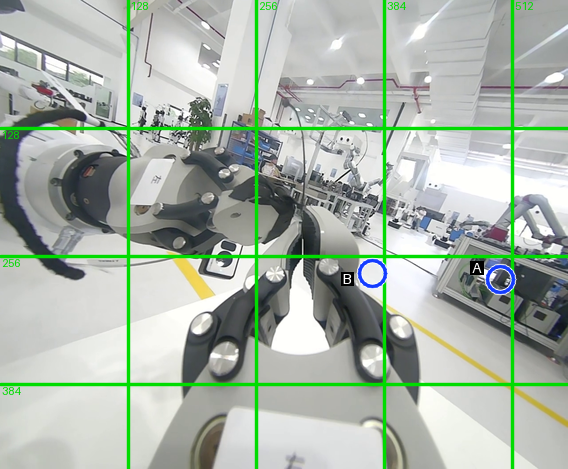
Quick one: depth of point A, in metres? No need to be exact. 2.3
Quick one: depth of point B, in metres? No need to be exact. 2.7
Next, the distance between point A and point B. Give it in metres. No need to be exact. 1.4
